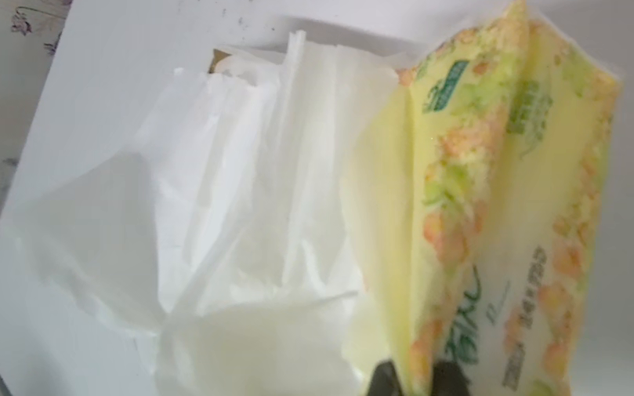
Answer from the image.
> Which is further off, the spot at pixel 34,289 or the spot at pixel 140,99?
spot at pixel 34,289
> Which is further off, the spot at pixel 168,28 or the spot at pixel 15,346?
spot at pixel 15,346
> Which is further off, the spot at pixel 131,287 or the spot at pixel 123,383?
spot at pixel 123,383
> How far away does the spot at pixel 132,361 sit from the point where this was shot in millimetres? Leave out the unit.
365
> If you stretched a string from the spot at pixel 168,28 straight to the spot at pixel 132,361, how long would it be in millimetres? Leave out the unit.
209
